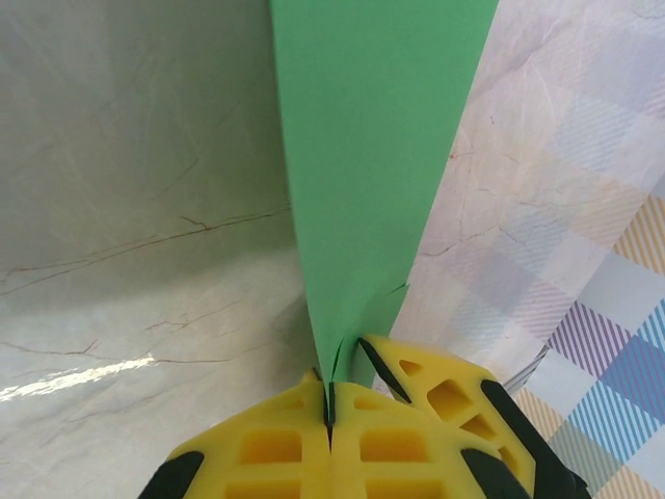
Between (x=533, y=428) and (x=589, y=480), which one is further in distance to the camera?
(x=589, y=480)

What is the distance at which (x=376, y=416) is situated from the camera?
0.07 m

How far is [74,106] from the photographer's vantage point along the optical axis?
0.219 ft

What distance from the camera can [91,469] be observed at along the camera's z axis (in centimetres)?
11.5

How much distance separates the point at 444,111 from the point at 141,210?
0.10 m

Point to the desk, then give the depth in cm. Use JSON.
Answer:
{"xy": [125, 208], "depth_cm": 8.2}

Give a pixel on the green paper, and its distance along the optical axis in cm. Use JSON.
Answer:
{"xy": [374, 156], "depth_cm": 11.6}

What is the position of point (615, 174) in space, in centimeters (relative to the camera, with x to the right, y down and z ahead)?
(23.4, -6.2, 32.7)

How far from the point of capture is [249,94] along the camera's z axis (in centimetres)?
8.6

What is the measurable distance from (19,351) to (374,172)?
9.6 cm

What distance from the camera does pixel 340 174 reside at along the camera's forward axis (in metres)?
0.11

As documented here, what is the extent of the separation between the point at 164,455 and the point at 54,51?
12.3 cm

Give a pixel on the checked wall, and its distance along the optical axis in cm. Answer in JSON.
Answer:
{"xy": [608, 312], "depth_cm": 57.0}

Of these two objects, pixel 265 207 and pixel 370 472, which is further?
pixel 265 207

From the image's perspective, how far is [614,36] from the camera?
0.19 m

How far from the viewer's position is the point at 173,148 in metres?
0.08

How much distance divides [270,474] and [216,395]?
84 mm

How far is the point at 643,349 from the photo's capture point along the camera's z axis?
1.790ft

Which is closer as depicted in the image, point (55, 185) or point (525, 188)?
point (55, 185)

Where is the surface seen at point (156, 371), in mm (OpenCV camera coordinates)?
(-47, 33, 111)
